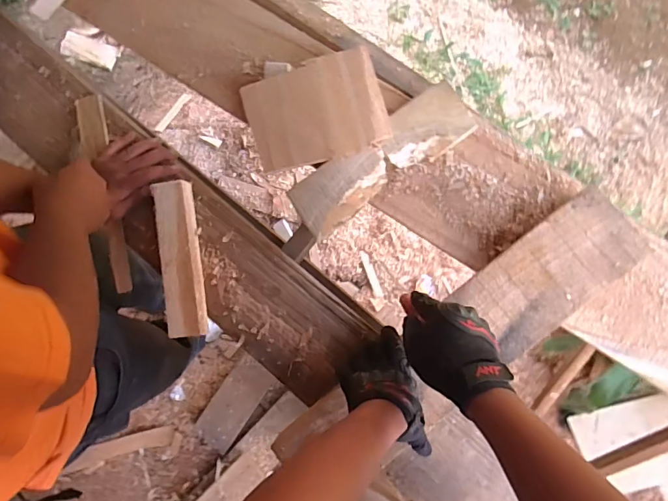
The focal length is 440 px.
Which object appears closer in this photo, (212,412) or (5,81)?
(5,81)

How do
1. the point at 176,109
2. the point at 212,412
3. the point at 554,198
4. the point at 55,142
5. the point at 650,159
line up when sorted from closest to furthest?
1. the point at 554,198
2. the point at 55,142
3. the point at 212,412
4. the point at 176,109
5. the point at 650,159

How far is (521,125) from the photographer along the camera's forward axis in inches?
75.65

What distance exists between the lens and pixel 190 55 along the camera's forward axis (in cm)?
70.9

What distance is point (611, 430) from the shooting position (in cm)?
128.2

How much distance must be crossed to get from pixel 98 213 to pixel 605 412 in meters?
1.405

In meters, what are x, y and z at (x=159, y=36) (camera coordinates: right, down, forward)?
(-0.282, -0.346, 0.717)

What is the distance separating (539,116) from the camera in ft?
6.371

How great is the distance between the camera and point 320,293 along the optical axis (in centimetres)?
68.6

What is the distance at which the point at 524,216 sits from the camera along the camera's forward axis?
0.652 meters

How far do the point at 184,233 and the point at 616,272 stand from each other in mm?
603

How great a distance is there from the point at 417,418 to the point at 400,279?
881mm

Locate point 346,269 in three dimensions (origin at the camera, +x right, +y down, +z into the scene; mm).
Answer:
(36, 58, 1341)

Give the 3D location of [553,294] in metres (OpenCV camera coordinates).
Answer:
(0.291, 0.058, 0.589)

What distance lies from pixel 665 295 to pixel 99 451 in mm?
1459

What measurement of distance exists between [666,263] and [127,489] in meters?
1.462

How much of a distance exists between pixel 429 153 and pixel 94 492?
4.514 ft

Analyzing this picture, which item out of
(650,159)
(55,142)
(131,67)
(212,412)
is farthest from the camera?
(650,159)

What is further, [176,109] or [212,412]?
[176,109]

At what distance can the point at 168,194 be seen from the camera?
0.671 metres

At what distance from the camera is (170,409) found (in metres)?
1.323

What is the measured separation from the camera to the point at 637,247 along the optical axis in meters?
0.573

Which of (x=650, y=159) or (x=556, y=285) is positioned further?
(x=650, y=159)
